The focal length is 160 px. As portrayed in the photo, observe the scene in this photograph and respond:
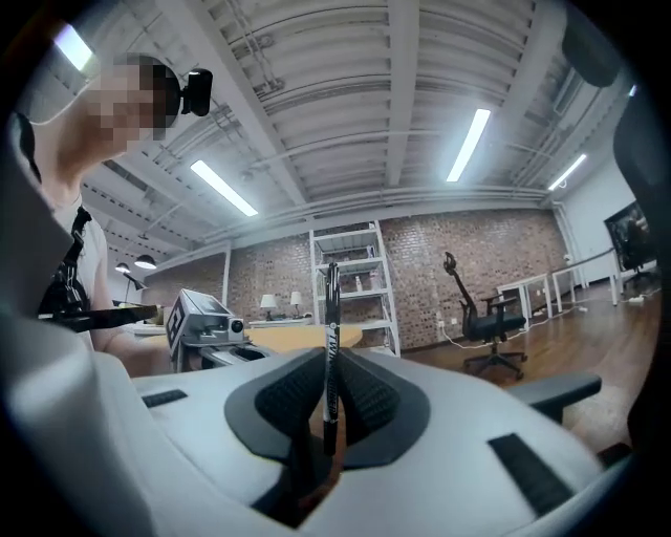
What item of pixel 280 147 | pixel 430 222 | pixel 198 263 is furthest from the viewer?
pixel 198 263

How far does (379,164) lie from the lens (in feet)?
7.262

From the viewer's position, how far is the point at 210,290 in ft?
10.014

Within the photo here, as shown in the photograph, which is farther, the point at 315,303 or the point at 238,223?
the point at 238,223

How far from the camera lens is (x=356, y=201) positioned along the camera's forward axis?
2.535 meters

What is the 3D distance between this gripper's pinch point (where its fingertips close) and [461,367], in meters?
2.025

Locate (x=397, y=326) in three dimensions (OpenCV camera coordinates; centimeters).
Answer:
(100.0, 92.9, 225.4)

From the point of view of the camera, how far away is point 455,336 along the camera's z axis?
2.006m

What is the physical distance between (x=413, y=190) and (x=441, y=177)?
949mm

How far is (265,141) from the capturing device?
4.496 ft

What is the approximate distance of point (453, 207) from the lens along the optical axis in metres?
2.507

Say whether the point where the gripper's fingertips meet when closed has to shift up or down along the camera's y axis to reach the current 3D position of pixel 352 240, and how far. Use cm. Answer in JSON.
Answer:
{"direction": "up", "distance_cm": 44.8}

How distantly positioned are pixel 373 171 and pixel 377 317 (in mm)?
2388

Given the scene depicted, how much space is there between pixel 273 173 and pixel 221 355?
270.4 cm

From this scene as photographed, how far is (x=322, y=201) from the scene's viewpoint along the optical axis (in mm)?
2443

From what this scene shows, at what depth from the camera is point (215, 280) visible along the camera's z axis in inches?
121.81

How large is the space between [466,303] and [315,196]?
3254 mm

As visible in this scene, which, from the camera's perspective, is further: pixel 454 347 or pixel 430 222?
pixel 430 222

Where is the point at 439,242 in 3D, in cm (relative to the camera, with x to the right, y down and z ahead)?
(185.9, -41.8, 243.1)

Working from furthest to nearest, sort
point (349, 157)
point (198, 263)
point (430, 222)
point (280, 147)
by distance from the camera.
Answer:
point (198, 263) → point (430, 222) → point (349, 157) → point (280, 147)

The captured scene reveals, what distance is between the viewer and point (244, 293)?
288.2 centimetres

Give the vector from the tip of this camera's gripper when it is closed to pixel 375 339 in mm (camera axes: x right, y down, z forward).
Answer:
(665, 1070, 2161)

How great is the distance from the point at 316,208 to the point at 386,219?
1286mm

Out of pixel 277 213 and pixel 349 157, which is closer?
pixel 349 157

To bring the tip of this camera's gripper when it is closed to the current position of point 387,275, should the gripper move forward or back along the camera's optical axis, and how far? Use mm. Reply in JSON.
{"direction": "forward", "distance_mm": 1801}

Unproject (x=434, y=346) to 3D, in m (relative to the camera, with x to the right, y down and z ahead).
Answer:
(1.566, 1.237, 2.040)

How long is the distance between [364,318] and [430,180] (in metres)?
2.789
